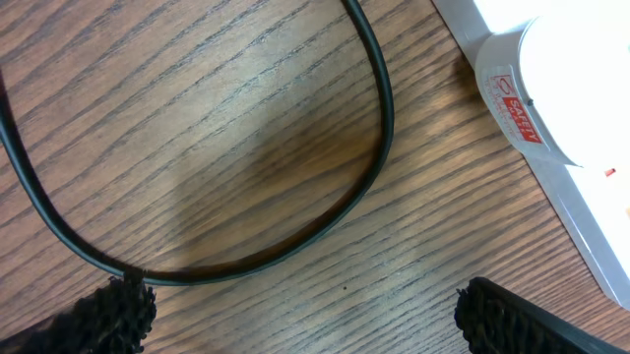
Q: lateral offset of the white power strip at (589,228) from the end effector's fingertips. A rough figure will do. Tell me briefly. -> 12 cm to the right to line up with the white power strip at (589,228).
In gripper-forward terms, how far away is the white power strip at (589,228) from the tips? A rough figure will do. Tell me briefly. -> Approximately 4 cm.
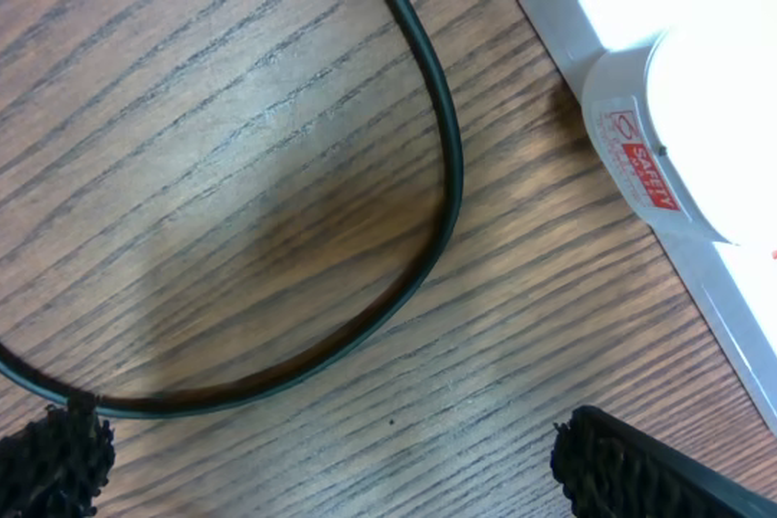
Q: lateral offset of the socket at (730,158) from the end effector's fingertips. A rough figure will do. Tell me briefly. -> 7 cm to the right to line up with the socket at (730,158).
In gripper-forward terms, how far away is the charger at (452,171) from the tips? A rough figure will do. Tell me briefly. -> Approximately 6 cm.
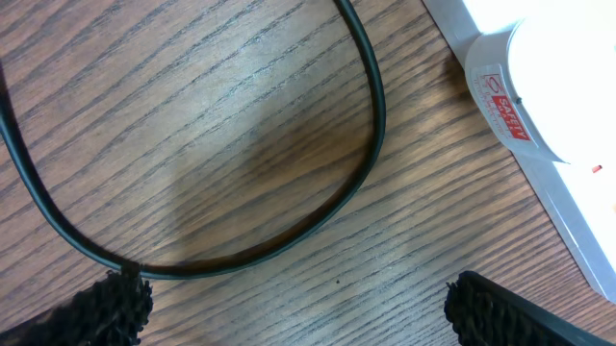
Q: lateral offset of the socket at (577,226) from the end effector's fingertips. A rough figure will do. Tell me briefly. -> 12 cm to the right to line up with the socket at (577,226).
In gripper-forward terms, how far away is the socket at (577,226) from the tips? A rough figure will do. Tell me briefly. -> Approximately 4 cm.
